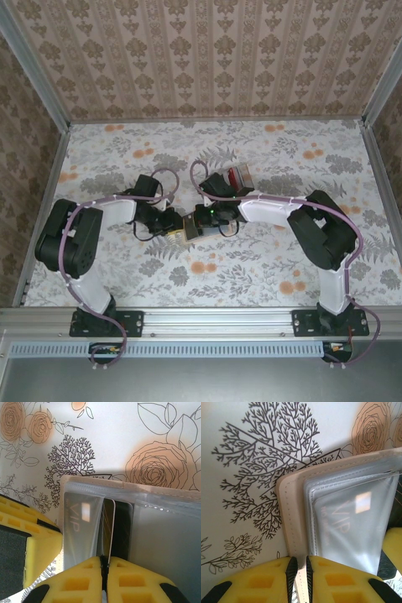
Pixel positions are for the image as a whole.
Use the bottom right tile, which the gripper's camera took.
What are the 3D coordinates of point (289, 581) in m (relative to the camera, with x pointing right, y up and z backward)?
(-0.006, -0.039, -0.079)

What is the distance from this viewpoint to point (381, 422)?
103mm

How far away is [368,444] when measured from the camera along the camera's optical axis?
0.334ft

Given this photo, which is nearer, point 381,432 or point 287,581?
point 287,581

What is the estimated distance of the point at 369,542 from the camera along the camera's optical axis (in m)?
0.102

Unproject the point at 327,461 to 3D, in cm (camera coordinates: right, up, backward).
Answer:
(1.3, 2.1, -8.5)

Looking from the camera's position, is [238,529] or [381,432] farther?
[381,432]

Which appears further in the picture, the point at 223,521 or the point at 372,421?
the point at 372,421

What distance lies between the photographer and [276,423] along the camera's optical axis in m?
0.062

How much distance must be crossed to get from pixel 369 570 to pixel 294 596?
5.4 centimetres

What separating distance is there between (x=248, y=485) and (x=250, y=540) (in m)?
0.025

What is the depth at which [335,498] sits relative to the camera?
82mm

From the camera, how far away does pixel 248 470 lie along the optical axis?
0.061m

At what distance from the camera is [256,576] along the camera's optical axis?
0.225 feet

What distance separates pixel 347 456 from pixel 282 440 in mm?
44

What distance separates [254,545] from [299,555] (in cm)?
2.6

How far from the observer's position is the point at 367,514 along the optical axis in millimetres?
93

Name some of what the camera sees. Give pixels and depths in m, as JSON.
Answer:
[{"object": "card holder", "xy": [287, 511], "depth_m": 0.075}]
